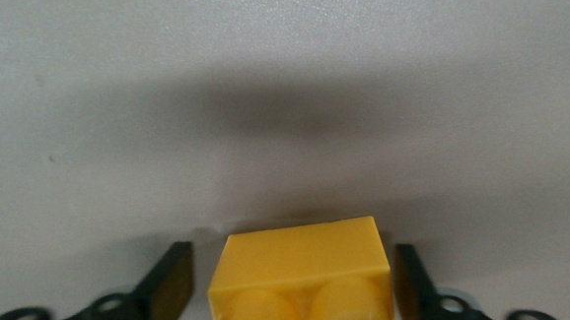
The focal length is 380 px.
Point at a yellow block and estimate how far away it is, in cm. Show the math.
Pixel: (306, 284)
Edge pixels: (208, 292), (390, 279)
Size in pixels = sqrt((390 - 208)^2 + (292 - 279)^2) = 182 px
Real size: about 6.0 cm
Depth = focal length * real size / size in pixels = 380 * 6.0 / 182 = 12.5 cm
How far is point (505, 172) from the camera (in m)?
0.161
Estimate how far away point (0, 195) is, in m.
0.152
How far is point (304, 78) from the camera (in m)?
0.150
